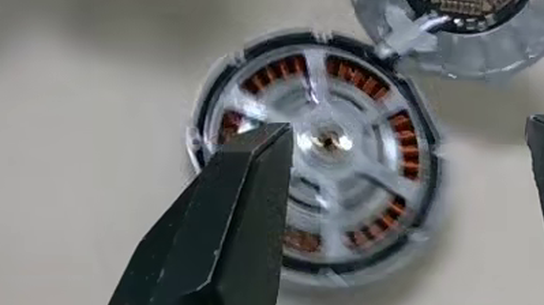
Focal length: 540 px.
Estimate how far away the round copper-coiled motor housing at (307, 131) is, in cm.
19.8
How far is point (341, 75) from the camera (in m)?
0.203
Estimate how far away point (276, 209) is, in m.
0.087
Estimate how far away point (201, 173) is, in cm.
7.9
